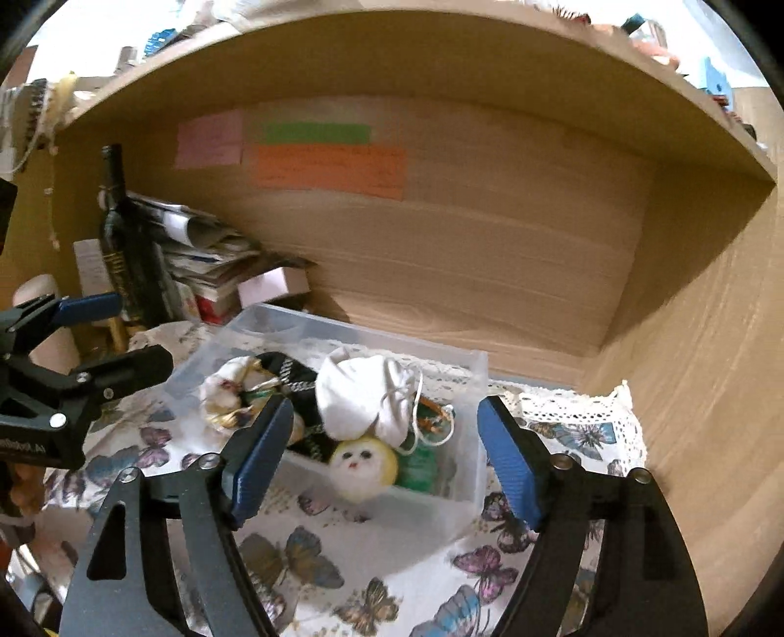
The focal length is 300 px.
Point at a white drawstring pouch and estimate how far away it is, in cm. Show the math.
Position in the image: (362, 397)
Edge pixels: (315, 392), (414, 405)
Span in pixels = √((414 - 315)² + (405 - 392)²) = 100 px
Physical span ≈ 8.0 cm
Distance from the camera = focal length · physical span / span in pixels = 300 · 8.0 / 100 = 24.0 cm
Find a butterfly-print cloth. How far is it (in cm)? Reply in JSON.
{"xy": [342, 563], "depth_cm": 16.8}
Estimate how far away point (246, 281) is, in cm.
35.5
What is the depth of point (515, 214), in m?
0.316
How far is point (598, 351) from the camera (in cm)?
35.8
